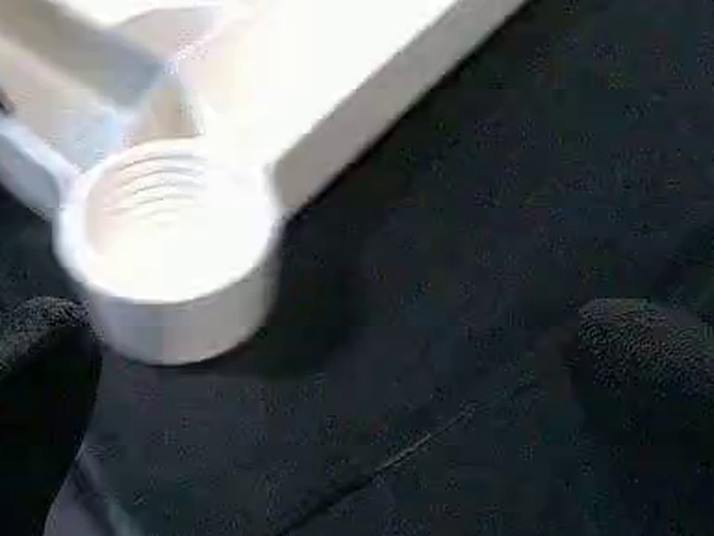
the point at [4, 188] observed depth: 277 mm.
the point at [525, 101] depth from viewpoint: 339 mm.
which nearer the point at [13, 197] or the point at [681, 405]: The point at [681, 405].
